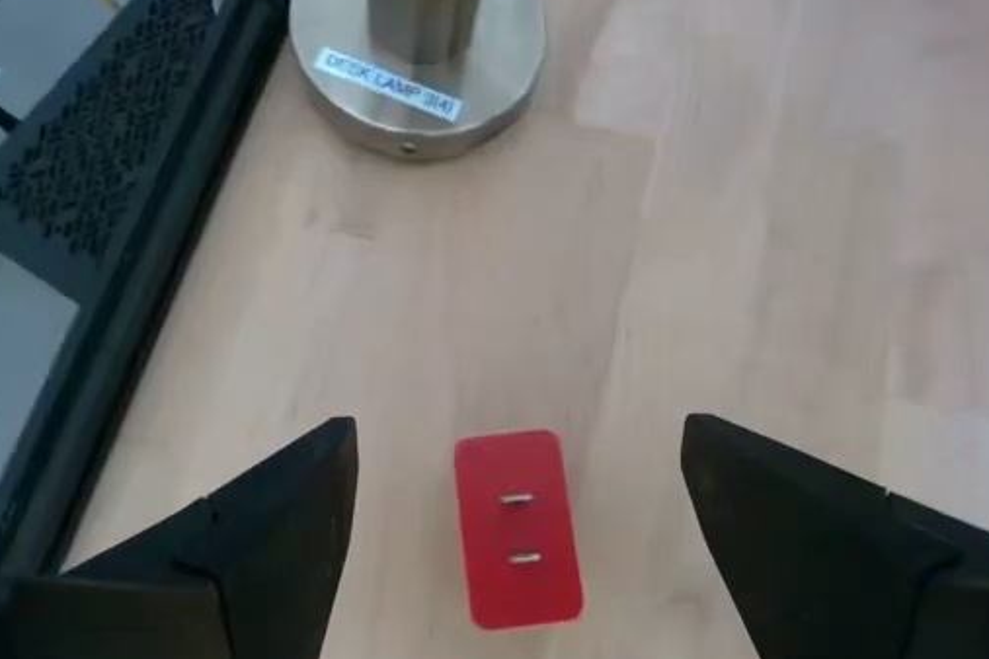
Q1. Roughly how long would you say the red block at <517, 525> is?
A1. approximately 4.4 centimeters

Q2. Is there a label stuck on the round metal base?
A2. Yes, there is

Q3. What gripper opening do I need for the red block at <517, 525>?
A3. approximately 2.7 centimeters

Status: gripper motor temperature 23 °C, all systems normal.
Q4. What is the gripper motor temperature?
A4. The gripper motor temperature is 23 °C.

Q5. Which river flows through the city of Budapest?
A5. The Danube

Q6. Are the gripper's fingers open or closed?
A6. Open

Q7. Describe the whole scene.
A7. A light wooden surface holds a red rounded rectangular piece with two small metal strips on it, between two dark gripper fingers. Behind it is a round metal base with a printed label. A black frame with a perforated panel runs along the left side.

